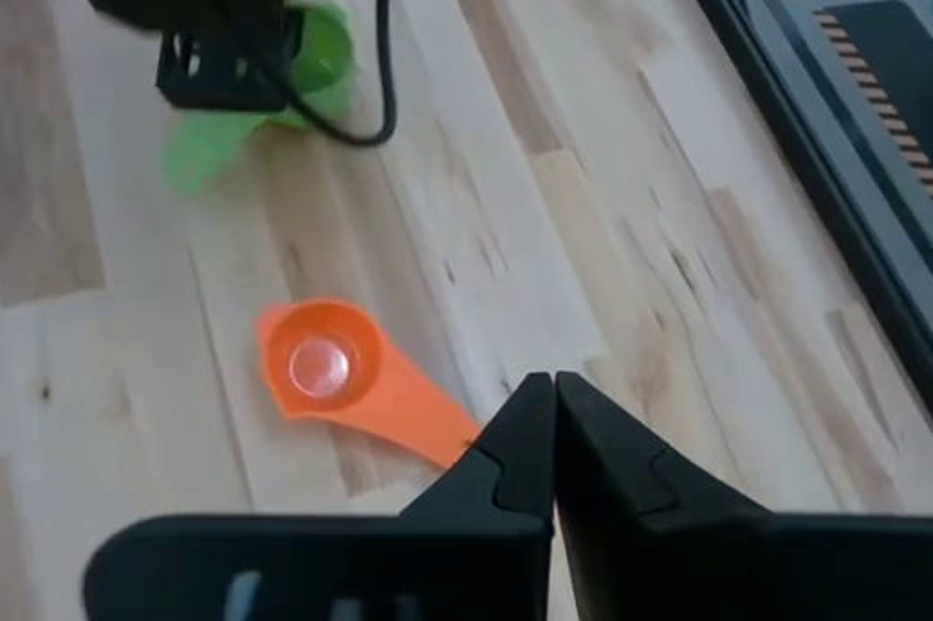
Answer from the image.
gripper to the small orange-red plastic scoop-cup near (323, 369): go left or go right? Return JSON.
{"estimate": "left"}
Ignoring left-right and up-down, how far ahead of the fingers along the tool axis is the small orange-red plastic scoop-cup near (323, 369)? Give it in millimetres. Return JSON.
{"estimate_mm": 182}
